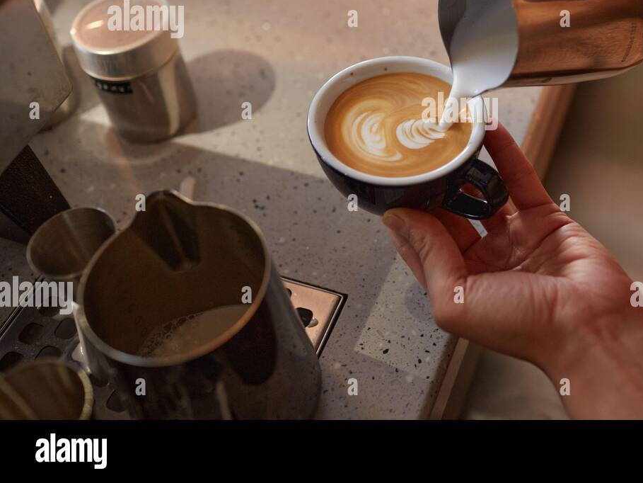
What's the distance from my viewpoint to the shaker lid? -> 71.8 cm.
